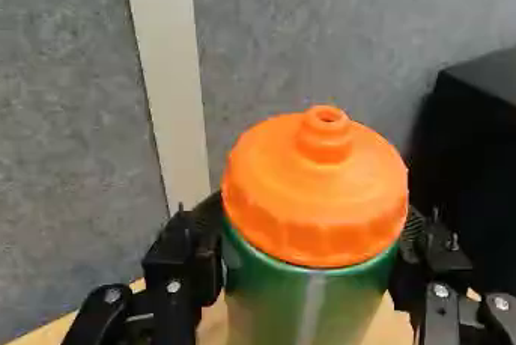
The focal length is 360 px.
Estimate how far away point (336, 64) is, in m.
0.367
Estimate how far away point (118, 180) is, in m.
0.279
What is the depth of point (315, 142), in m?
0.108
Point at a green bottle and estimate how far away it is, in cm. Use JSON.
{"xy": [313, 181], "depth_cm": 10.8}
